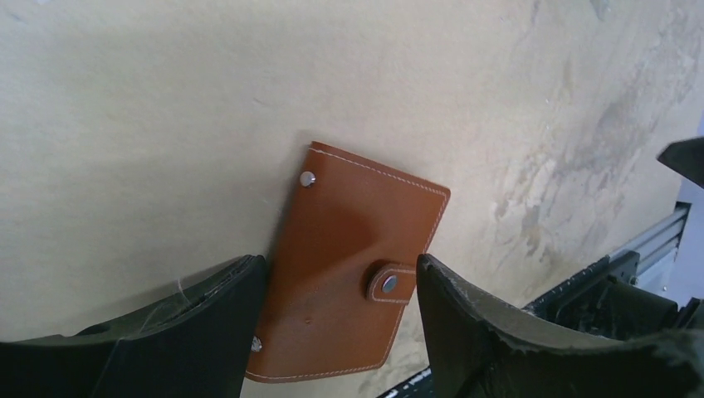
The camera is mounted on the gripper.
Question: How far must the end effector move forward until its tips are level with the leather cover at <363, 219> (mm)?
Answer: 22 mm

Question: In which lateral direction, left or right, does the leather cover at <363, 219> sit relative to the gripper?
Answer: right

